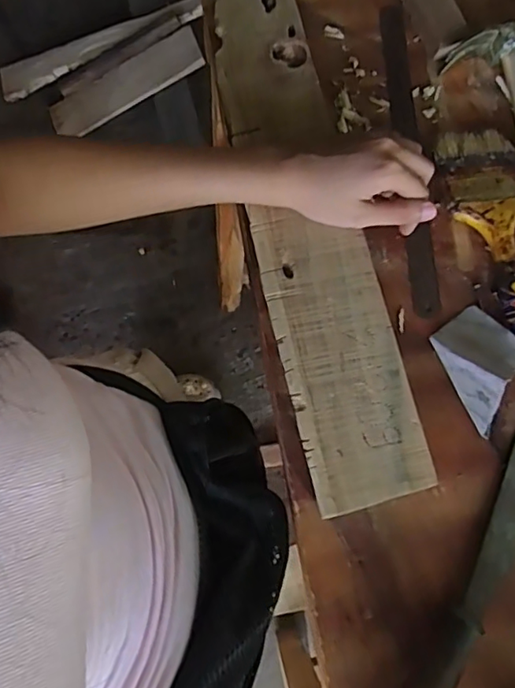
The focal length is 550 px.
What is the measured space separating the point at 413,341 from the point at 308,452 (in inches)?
4.81

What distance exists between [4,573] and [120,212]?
0.882 ft

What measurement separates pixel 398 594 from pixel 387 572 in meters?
0.015

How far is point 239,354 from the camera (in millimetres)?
1335

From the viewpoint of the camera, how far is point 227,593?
373 millimetres

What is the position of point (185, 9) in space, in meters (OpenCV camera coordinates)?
(-0.194, -0.901, 1.428)

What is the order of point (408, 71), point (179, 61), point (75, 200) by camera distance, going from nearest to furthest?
point (75, 200), point (408, 71), point (179, 61)

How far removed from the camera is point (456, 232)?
454mm

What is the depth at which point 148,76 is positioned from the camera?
139.0cm

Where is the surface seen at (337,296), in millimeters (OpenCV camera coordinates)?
(60, -36, 413)

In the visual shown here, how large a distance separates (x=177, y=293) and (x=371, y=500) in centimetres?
107.4

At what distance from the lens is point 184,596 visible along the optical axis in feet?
1.168

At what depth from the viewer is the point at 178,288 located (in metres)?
1.388

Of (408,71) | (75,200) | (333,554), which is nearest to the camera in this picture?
(75,200)

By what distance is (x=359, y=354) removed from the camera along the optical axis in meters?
0.402

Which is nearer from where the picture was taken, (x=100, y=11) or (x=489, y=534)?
(x=489, y=534)

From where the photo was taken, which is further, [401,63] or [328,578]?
[401,63]

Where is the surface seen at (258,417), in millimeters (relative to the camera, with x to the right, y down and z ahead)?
(2, 168, 1299)

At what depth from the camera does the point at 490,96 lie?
19.22 inches

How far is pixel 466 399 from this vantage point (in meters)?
0.411

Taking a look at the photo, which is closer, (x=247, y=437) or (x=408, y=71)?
(x=247, y=437)

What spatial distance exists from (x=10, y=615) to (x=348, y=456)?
9.89 inches

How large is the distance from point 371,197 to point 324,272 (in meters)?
0.064
